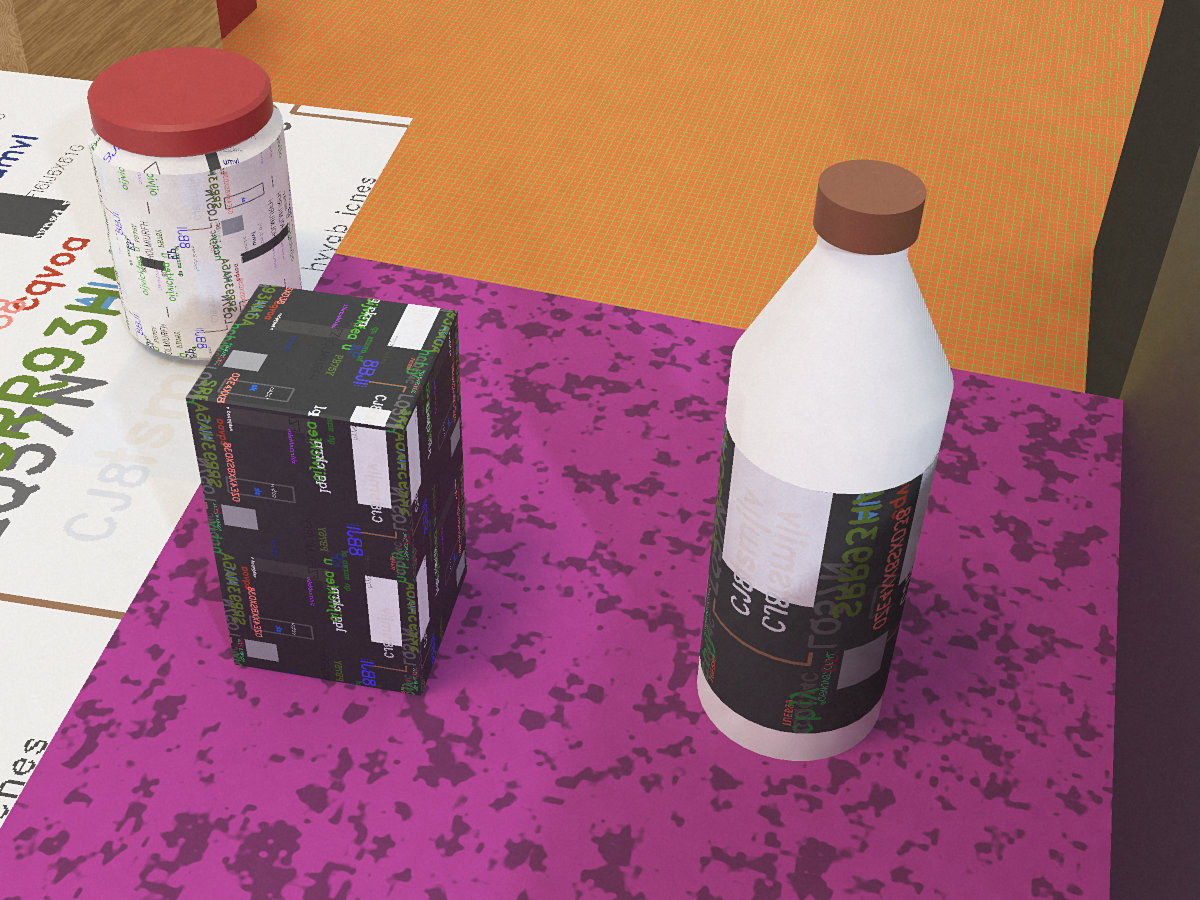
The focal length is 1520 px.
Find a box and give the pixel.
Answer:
[335, 484]

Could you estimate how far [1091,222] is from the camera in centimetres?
217.2

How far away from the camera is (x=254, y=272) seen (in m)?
0.675

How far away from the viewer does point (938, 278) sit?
2.049 meters

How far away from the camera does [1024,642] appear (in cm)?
58.1

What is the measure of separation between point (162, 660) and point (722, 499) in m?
0.221

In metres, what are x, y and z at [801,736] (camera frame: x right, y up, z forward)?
(0.070, -0.099, 0.525)

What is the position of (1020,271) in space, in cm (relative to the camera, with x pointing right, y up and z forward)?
(57.2, 24.3, 206.9)

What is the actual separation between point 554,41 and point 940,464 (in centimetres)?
204.5

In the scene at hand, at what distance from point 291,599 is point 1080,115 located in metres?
2.164

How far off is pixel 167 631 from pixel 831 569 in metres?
0.256

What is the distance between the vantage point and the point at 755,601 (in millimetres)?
493

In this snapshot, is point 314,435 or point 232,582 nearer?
point 314,435

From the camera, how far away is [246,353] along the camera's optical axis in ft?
1.627

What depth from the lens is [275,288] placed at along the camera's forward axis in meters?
0.525

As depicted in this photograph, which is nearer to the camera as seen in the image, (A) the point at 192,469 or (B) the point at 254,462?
(B) the point at 254,462

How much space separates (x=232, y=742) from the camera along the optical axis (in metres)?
0.532

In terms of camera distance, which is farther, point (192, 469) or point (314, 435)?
point (192, 469)
